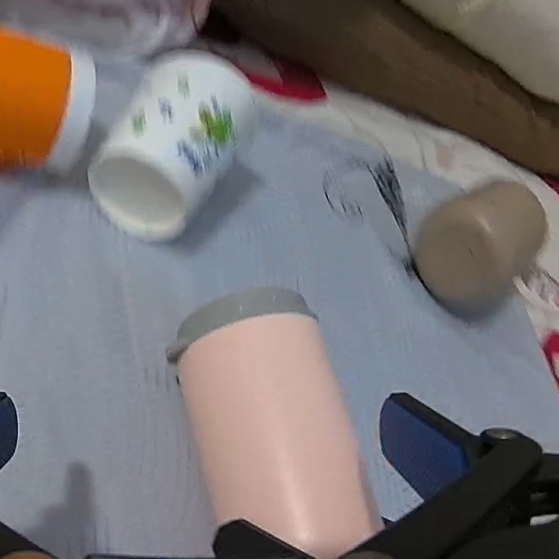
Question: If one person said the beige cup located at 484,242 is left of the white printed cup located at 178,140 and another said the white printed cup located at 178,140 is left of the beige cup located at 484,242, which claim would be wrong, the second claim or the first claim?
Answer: the first claim

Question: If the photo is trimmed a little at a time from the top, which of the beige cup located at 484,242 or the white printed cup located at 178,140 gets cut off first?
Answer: the white printed cup

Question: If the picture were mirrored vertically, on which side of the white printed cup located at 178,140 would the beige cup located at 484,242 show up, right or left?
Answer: right

